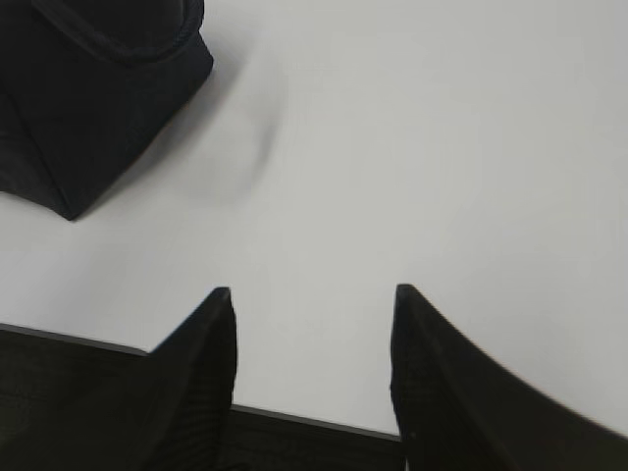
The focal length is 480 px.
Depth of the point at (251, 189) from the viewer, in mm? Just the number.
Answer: 442
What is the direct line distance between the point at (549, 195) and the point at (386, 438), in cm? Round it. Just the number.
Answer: 26
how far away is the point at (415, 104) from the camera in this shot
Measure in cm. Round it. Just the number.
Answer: 51
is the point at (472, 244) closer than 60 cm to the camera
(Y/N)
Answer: Y
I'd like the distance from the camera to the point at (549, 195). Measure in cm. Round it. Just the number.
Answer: 44
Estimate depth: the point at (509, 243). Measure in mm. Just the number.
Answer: 412
